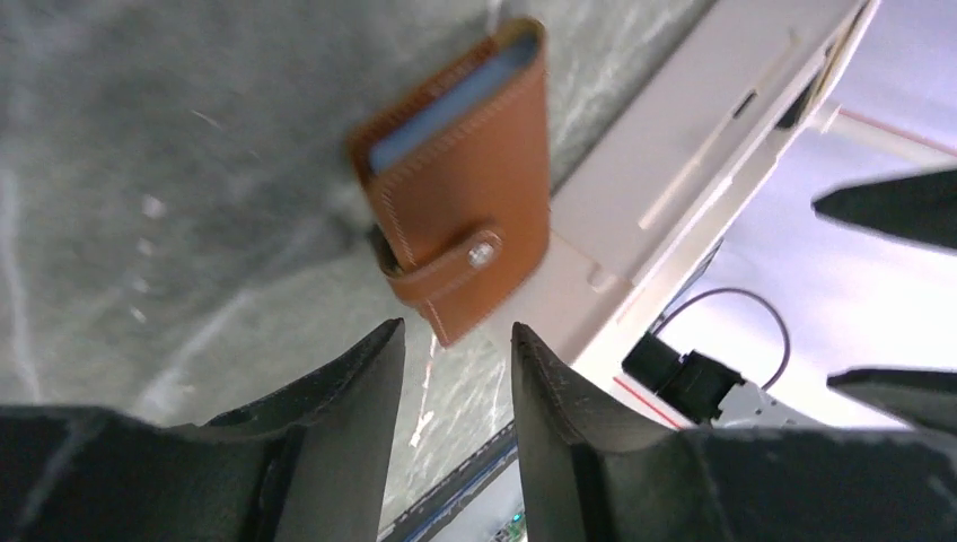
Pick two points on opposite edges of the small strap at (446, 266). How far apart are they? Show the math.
Physical size ≈ 4.1 cm
Endpoints: (391, 284), (501, 250)
Apparent size = √((501 - 391)² + (284 - 250)²) = 115 px
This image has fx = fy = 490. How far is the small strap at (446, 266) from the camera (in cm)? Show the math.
Distance = focal length · physical size / apparent size = 490 · 4.1 / 115 = 17.5 cm
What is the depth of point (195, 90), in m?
0.098
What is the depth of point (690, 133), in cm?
22.4
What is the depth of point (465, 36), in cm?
14.3
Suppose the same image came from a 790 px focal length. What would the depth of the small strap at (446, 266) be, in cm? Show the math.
Distance = focal length · physical size / apparent size = 790 · 4.1 / 115 = 28.2 cm
